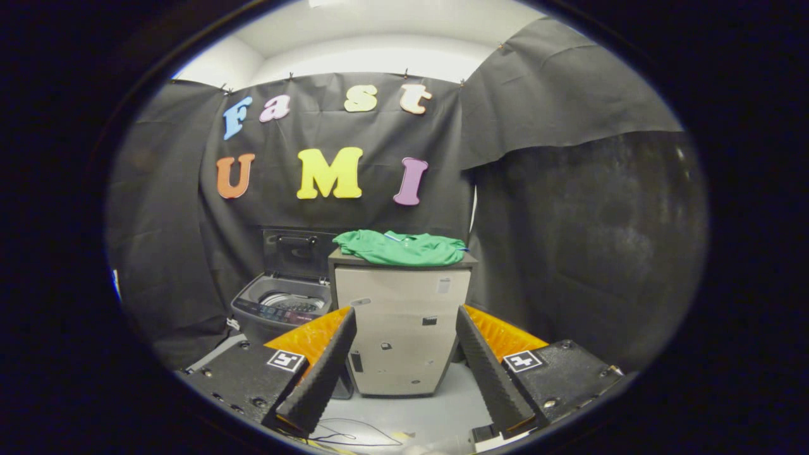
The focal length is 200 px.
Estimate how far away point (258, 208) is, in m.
0.935
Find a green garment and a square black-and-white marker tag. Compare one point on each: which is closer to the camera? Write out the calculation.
Green garment: pixel (389, 248), depth ≈ 54.9 cm
Square black-and-white marker tag: pixel (521, 361), depth ≈ 6.4 cm
Comparison: 6.4 < 54.9
Closer: square black-and-white marker tag
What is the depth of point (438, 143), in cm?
107.0
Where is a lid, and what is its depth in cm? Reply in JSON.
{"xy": [291, 260], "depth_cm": 79.4}
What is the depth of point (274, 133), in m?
0.863
